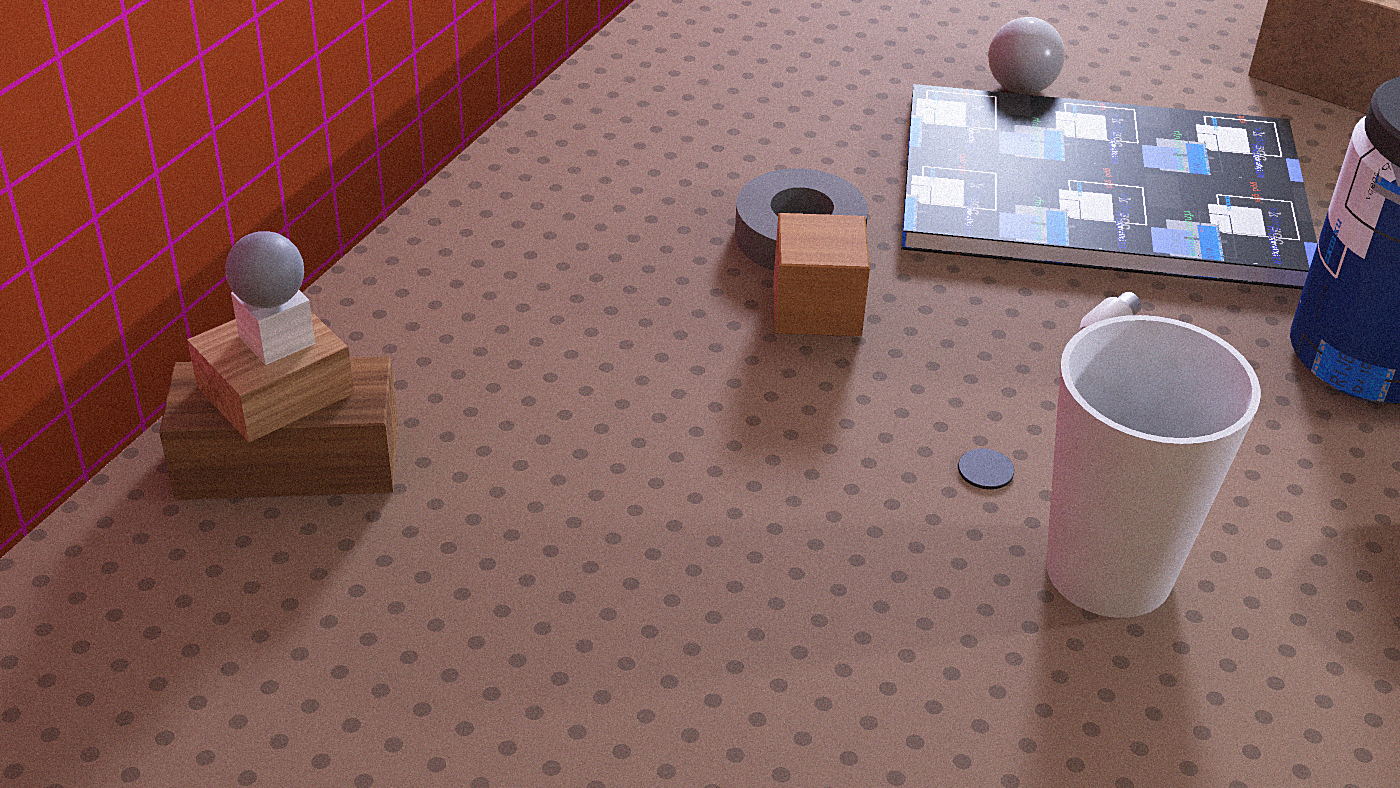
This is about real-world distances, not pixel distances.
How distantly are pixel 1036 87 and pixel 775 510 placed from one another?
36.4cm

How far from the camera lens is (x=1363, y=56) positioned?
100.4 cm

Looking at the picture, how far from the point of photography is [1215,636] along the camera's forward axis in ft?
2.365

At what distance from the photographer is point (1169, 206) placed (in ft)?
3.039

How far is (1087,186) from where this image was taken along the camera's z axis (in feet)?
3.076

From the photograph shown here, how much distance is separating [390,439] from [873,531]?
8.19 inches

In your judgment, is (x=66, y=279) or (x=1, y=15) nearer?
(x=1, y=15)

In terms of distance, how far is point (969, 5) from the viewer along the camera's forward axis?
1103mm

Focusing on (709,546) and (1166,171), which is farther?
(1166,171)

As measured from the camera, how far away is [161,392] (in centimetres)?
93.5

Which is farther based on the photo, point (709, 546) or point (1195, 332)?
point (709, 546)

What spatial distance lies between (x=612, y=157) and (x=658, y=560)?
11.73 inches

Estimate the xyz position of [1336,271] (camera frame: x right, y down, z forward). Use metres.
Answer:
(0.285, -0.055, 0.805)

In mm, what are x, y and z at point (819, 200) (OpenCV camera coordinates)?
(61, -99, 918)

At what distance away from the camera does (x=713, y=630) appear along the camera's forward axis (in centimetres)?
71.5

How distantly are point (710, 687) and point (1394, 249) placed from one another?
353 mm

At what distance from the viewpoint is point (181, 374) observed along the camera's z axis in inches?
29.92
